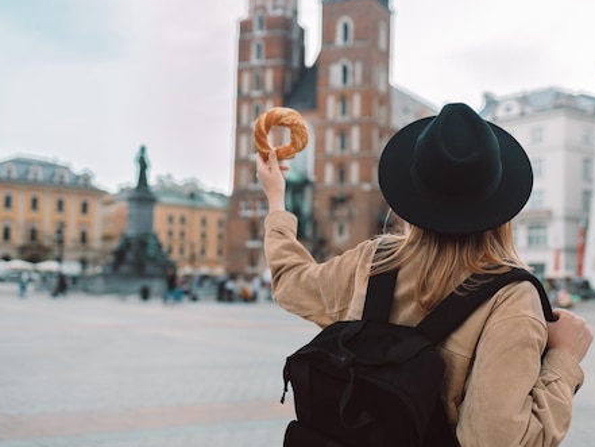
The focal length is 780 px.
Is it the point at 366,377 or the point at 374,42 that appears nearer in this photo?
the point at 366,377

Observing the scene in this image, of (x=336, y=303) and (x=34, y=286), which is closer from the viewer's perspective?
(x=336, y=303)

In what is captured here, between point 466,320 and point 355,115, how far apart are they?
219 ft

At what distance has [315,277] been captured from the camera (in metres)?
2.28

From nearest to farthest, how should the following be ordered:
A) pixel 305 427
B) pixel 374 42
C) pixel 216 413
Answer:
pixel 305 427
pixel 216 413
pixel 374 42

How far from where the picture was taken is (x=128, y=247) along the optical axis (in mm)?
41652

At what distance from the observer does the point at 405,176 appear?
79.9 inches

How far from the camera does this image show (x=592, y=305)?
38408 mm

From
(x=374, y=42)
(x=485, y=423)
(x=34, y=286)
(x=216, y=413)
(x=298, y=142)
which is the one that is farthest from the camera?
(x=374, y=42)

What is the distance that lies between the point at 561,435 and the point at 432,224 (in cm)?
57

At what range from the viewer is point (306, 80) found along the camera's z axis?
74.5 m

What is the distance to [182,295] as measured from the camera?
1429 inches

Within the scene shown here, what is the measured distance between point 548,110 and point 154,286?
109 ft

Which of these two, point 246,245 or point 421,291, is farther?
point 246,245

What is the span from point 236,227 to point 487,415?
69.1 m

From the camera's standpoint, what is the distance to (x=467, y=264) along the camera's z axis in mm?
1871

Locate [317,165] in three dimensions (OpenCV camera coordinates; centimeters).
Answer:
(180, -514, 6960)

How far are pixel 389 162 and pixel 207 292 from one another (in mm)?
43091

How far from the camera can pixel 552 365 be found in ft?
6.00

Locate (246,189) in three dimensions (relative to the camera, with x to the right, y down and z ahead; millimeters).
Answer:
(-4536, -2994, 70221)

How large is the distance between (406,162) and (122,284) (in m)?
40.1

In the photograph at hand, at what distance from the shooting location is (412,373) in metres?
1.70

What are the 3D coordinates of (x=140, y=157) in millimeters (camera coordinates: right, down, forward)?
(-8607, -3641, 43962)
